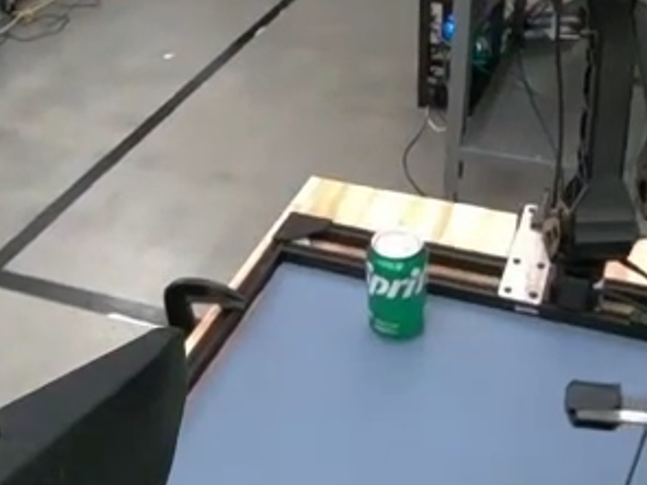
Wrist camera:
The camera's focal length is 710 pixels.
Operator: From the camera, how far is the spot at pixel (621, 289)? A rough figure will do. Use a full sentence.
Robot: In this image, the depth of the spot at pixel (621, 289) is roughly 3 ft.
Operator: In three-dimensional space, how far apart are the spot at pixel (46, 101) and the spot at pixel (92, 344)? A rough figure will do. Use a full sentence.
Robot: The estimated distance from the spot at pixel (92, 344) to the spot at pixel (46, 101) is 5 ft.
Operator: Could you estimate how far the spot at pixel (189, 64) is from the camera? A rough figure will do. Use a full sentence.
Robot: The distance from the camera to the spot at pixel (189, 64) is 11 ft.
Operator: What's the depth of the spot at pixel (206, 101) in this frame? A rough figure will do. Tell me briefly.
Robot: The spot at pixel (206, 101) sits 10 ft from the camera.
